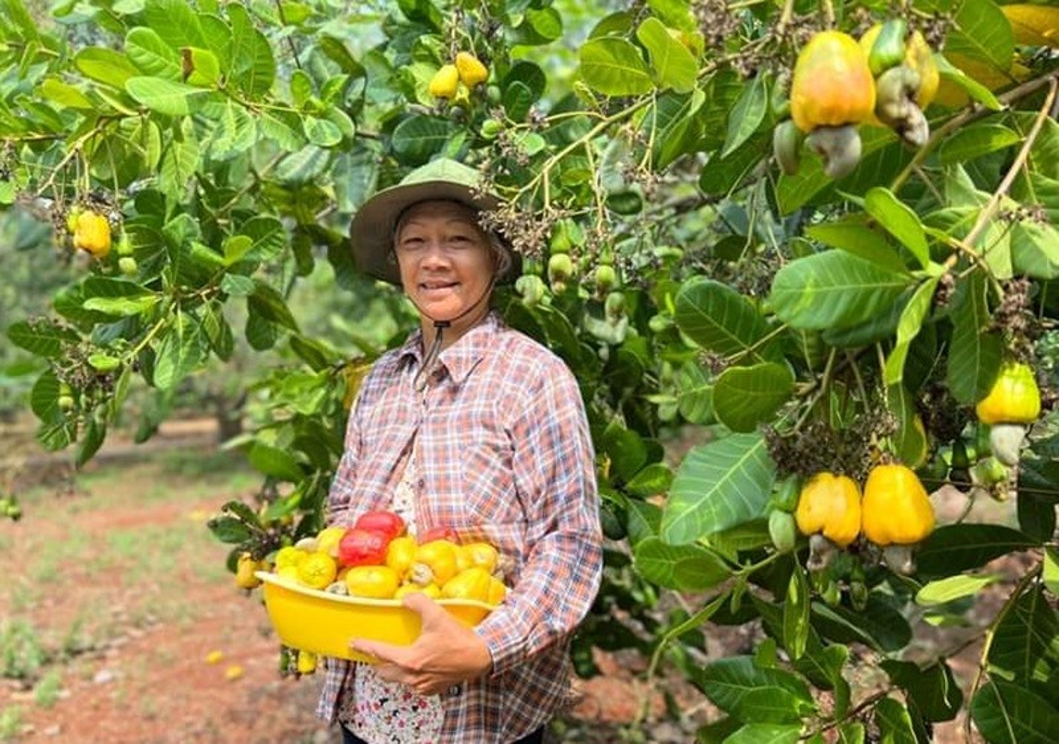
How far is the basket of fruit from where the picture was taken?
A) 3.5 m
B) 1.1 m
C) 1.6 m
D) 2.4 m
D) 2.4 m
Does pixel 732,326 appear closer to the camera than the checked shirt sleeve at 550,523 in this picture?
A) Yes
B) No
A) Yes
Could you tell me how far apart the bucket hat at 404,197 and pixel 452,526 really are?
0.5 m.
